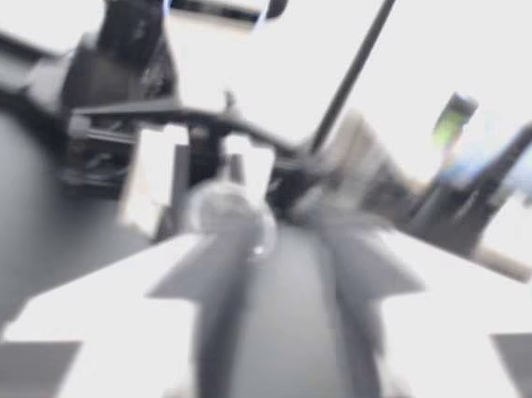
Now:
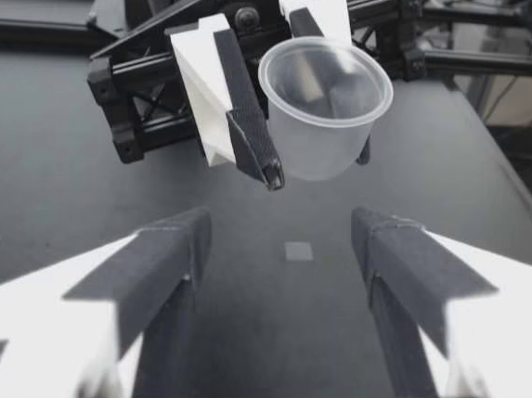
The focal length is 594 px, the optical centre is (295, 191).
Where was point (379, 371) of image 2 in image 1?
out of view
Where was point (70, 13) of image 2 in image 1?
[4, 71]
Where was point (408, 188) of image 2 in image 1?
[274, 314]
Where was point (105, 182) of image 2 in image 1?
[2, 237]
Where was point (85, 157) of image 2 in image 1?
out of view
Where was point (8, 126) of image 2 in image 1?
out of view
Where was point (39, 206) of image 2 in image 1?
out of view
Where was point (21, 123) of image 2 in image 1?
out of view
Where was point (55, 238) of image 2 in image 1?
out of view
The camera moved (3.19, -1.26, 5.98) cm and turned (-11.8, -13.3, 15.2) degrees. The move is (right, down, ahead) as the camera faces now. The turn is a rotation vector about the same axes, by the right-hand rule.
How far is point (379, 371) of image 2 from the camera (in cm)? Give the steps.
In image 1: out of view, so can't triangulate
Depth ≈ 34.7 cm
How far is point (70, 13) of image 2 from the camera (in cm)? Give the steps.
In image 1: (4, 71)
Lens distortion: small
Corrected for the turn = (4, 71) rotated by (11.8, 13.3, -15.2) degrees = (114, 16)
Disparity in x = 114 − 70 = 44 px
Pixels from centre = 114 − 295 = -181 px
Depth = (focal length × move right − pixels from centre × move ahead) / disparity = (594 × 3.19 − (-181) × 5.98) / 44 = (1894.86 − (-1082.38)) / 44 = 2977.24 / 44 = 67.7 cm
